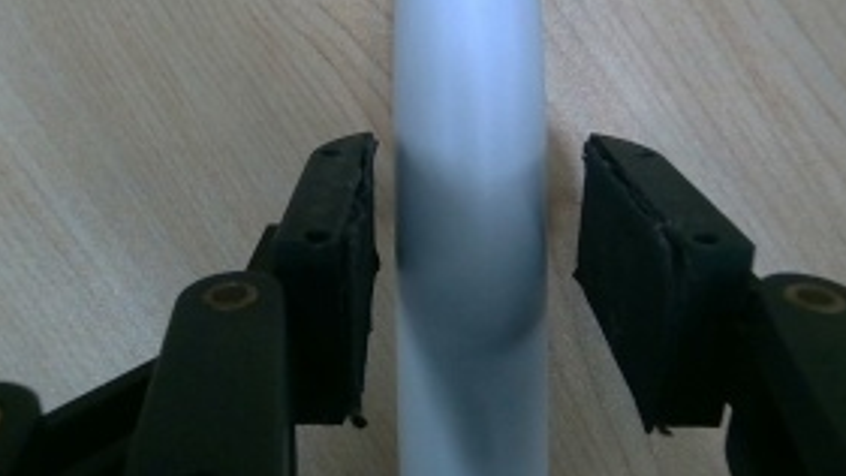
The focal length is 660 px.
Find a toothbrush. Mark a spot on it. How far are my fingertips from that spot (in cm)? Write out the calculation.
Where the fingertips would meet: at (475, 182), depth ≈ 11.2 cm
Toothbrush: at (465, 10), depth ≈ 8.3 cm
Forward = object depth - fingertip depth = 8.3 - 11.2 = -2.9 cm
Right of the fingertips ≈ -0.4 cm
Down from the fingertips ≈ -2.3 cm
Distance = √(forward² + right² + down²) = √((-2.9)² + (-0.4)² + (-2.3)²) = 3.7 cm
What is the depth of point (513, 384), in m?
0.087
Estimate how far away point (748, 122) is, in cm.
11.8
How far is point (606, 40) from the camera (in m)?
0.117
